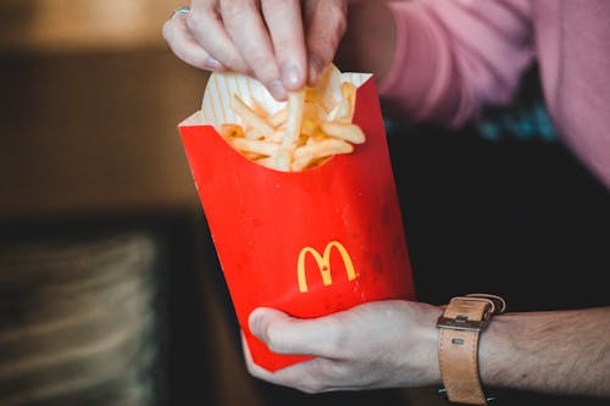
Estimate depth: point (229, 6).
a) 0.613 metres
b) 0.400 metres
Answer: a)
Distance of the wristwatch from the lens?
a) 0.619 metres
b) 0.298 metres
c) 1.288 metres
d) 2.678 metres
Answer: a)
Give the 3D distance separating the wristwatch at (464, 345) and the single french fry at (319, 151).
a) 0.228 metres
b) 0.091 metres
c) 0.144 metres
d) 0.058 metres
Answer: c)
